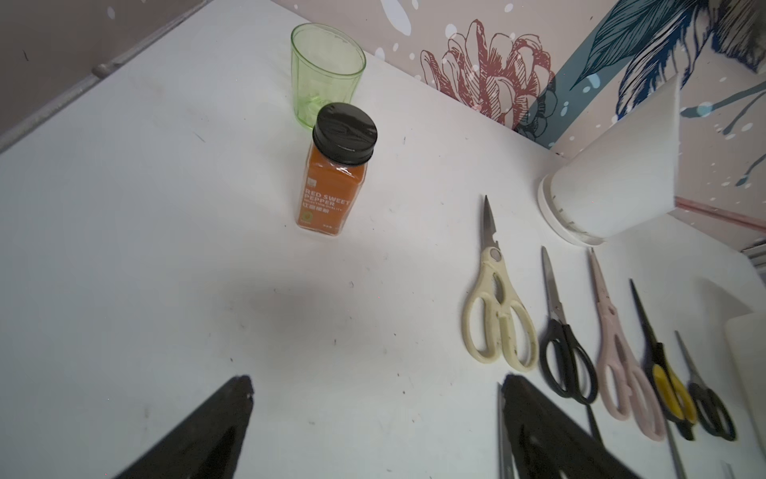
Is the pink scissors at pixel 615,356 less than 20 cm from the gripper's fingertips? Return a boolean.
false
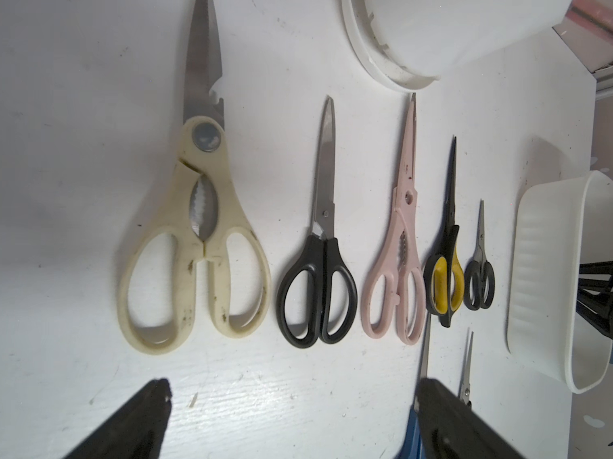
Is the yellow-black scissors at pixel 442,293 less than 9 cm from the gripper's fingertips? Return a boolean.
false
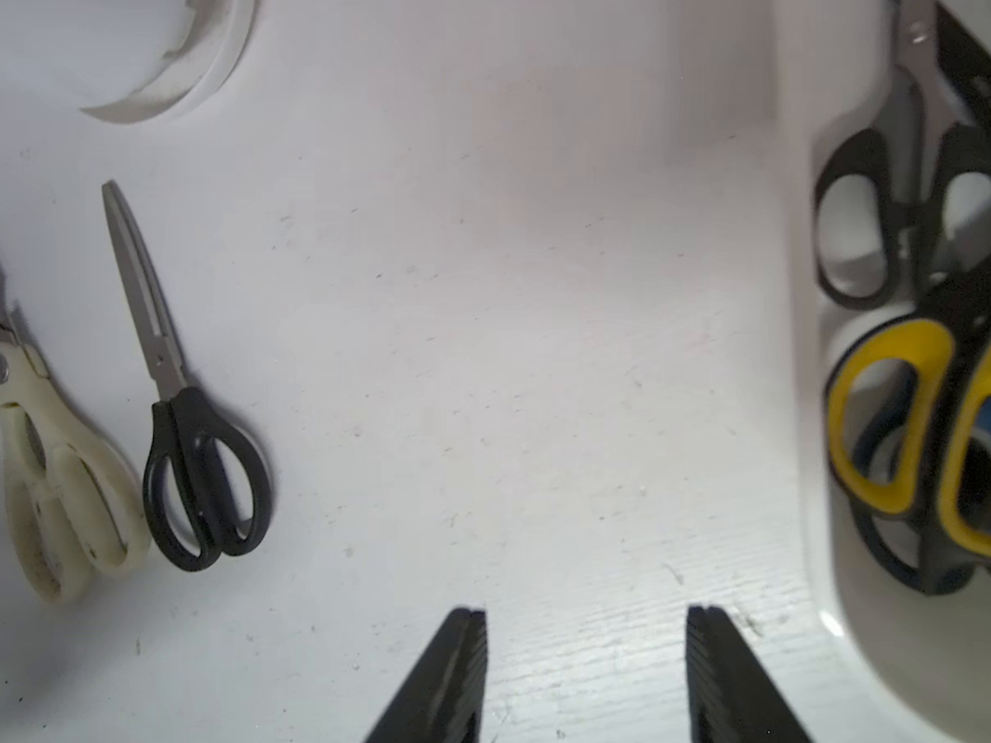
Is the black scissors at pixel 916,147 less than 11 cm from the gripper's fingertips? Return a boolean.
false
